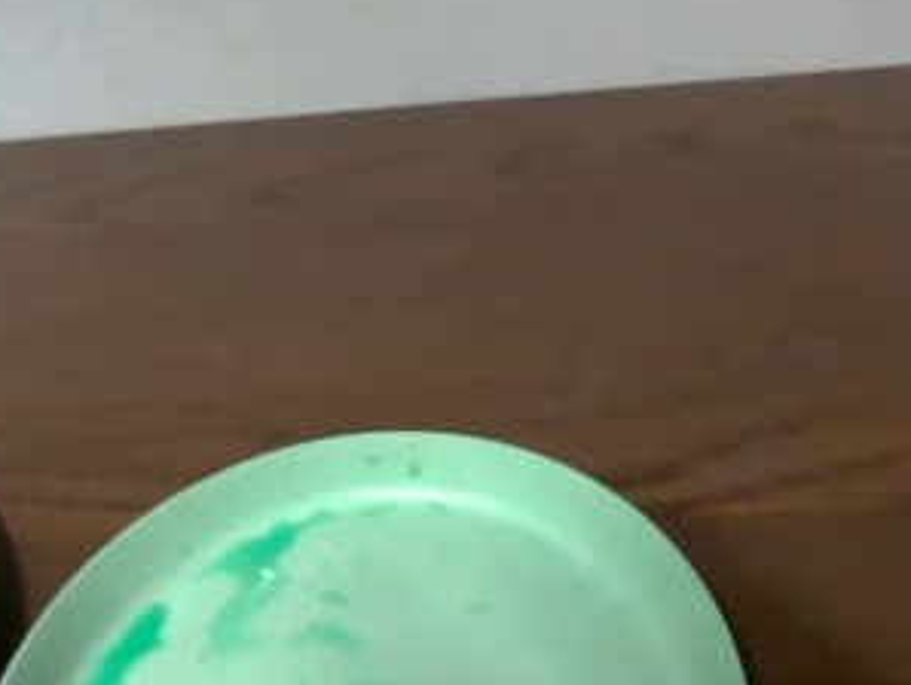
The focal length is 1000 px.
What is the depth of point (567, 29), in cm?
59.8
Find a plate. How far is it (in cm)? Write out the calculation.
Location: (395, 613)
Opposite edges: (47, 610), (716, 610)
Size in the image = 716 - 47 = 669 px
Actual size: about 18.6 cm
Distance = focal length * actual size / size in the image = 1000 * 18.6 / 669 = 27.8 cm
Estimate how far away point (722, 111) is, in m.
0.575
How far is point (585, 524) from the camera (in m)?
0.294
